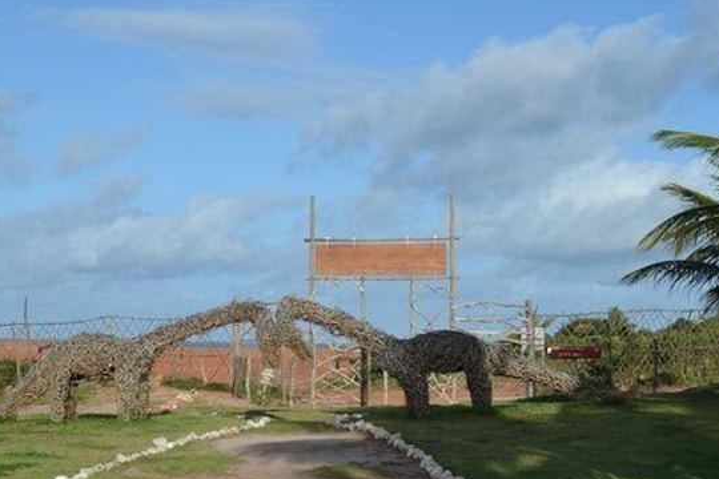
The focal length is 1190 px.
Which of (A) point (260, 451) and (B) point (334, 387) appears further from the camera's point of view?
(B) point (334, 387)

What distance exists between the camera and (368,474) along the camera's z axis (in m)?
15.8

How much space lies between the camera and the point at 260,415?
23757mm

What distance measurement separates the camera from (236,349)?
29073 mm

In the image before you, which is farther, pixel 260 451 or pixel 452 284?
pixel 452 284

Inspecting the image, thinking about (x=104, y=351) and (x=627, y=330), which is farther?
(x=627, y=330)

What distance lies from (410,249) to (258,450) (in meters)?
14.0

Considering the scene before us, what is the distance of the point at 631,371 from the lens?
97.7ft

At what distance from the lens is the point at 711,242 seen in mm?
24589

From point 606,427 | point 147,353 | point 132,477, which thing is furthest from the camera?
point 147,353

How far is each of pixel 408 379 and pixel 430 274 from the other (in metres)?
9.38

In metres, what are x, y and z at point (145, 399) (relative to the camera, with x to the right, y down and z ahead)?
(-4.17, 3.13, 23.05)

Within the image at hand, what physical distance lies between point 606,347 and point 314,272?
770 cm

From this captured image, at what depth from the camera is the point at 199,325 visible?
23.3m

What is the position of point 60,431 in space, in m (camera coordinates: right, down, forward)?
(-5.24, 3.37, 20.67)

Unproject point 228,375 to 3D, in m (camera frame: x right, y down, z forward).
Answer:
(-4.03, 4.19, 36.36)

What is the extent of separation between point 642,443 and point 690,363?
44.7 ft

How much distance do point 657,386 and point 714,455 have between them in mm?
12113

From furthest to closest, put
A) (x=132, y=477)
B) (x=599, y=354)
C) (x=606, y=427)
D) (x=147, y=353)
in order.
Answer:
(x=599, y=354), (x=147, y=353), (x=606, y=427), (x=132, y=477)

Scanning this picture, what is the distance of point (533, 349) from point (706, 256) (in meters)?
5.33

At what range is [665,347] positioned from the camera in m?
29.9

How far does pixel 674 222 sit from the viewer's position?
70.0 ft

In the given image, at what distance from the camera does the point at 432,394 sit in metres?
32.8
